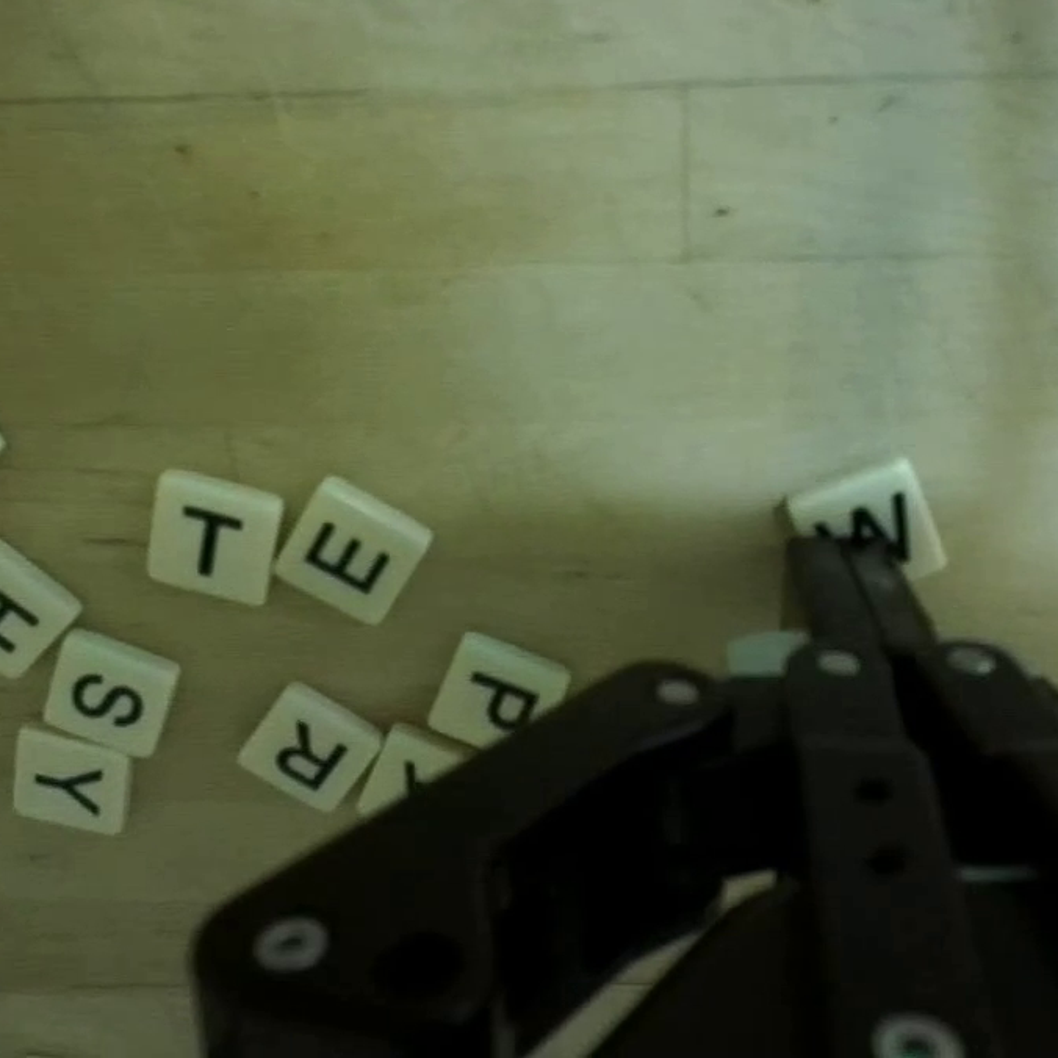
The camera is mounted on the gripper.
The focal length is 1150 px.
- teleop here, will the square letter tile at (354, 551) fit between the pads at 4 cm open?
- Yes
- So how far away from us is the square letter tile at (354, 551) in this picture? Report lengths in centimetres.
- 17.9 cm
